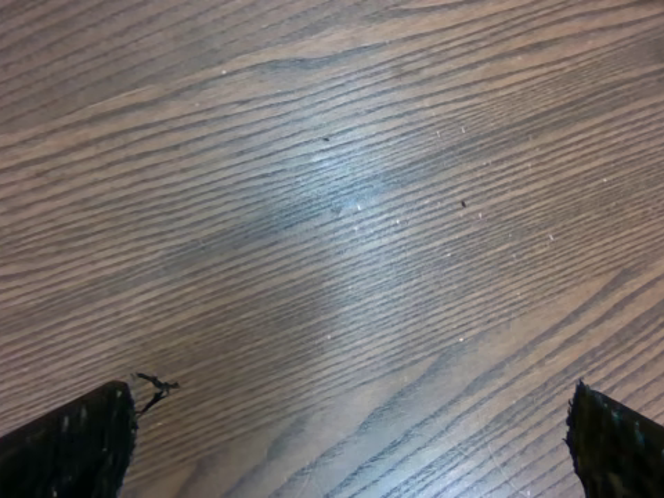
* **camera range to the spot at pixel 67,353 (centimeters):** 20.0
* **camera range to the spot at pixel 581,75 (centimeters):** 22.4
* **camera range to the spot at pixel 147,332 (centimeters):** 20.3
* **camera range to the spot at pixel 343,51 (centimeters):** 21.5
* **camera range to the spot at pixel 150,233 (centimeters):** 20.5
